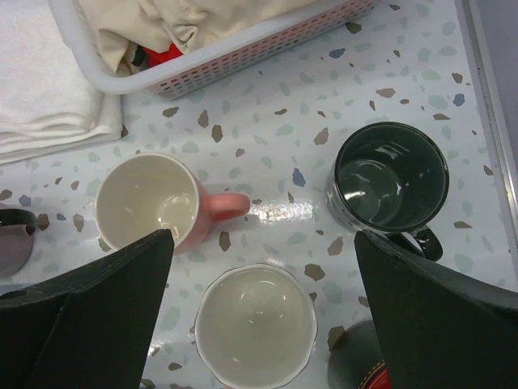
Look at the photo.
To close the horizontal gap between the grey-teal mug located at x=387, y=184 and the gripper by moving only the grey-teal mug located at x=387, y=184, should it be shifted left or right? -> Left
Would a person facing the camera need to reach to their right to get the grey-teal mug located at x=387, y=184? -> No
